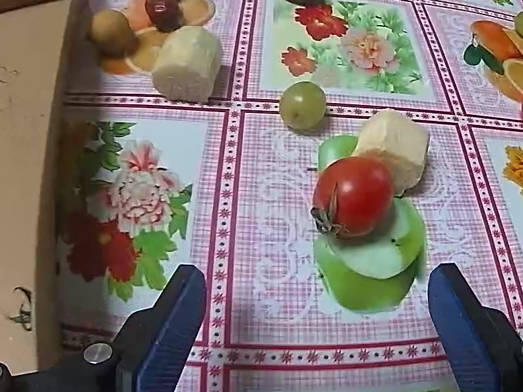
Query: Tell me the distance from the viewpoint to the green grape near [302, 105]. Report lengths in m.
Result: 0.19 meters
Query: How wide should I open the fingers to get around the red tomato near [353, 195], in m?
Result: 0.03 meters
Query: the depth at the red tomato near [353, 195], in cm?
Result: 15 centimeters
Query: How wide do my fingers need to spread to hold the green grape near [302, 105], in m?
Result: 0.02 meters
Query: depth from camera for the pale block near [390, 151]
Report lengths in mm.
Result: 165 millimeters
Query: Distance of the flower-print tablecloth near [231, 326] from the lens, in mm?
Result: 140 millimeters
